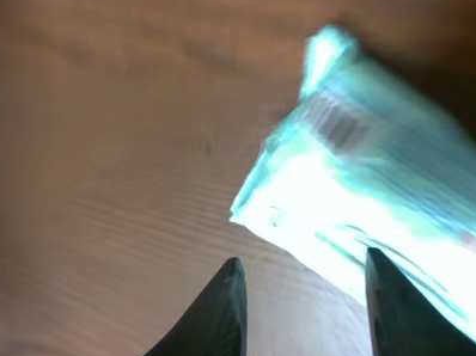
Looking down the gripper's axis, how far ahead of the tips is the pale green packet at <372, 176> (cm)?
For the fingertips to be even with the pale green packet at <372, 176>, the arm must advance 3.9 centimeters.

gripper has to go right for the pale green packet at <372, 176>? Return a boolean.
True

